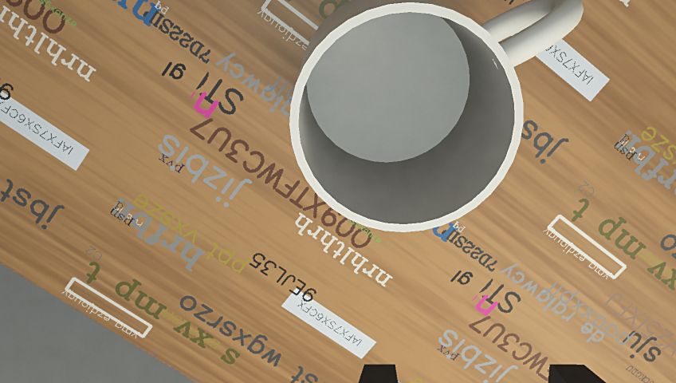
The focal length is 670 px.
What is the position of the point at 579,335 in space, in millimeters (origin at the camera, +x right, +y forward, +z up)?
(125, 345, -74)

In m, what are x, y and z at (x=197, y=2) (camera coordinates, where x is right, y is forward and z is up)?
(-0.061, 0.290, 0.082)

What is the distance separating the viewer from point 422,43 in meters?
0.292

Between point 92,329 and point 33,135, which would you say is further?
point 92,329

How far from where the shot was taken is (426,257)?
33.0 cm

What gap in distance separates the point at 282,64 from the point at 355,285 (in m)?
0.115

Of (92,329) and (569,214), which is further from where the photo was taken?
(92,329)

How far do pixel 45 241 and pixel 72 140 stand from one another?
2.14 inches

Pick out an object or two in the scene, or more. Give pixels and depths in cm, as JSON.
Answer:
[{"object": "mug", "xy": [415, 106], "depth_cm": 30.1}]

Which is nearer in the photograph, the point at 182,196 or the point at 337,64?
the point at 337,64

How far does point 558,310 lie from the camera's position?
340mm

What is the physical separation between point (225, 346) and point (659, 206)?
0.227m

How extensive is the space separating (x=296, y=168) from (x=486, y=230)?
0.098 meters

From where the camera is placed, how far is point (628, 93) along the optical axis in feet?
0.999

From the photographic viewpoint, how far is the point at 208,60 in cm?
29.8

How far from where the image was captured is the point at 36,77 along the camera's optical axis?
300 mm

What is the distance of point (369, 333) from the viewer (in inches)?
13.53

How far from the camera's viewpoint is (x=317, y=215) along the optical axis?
0.322 metres
